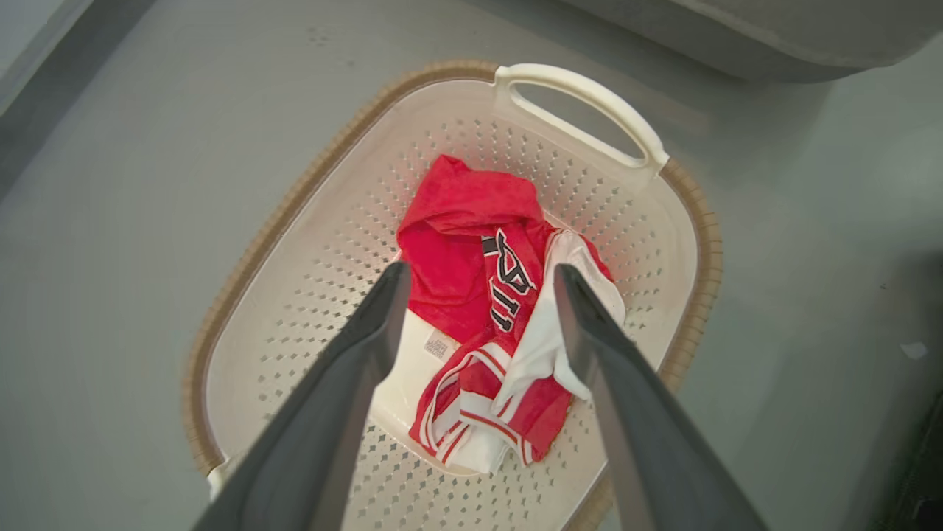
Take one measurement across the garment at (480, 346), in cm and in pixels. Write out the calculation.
Real size ≈ 23.9 cm
Edge pixels: (440, 460), (536, 193)
Apparent size = √((536 - 440)² + (460 - 193)²) = 284 px
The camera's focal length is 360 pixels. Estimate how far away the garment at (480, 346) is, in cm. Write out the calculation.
Distance = focal length · real size / apparent size = 360 · 23.9 / 284 = 30.3 cm
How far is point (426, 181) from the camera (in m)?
0.29
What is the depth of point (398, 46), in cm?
41.7
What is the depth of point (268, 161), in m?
0.40
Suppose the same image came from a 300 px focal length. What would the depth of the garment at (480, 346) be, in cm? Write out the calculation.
Distance = focal length · real size / apparent size = 300 · 23.9 / 284 = 25.2 cm
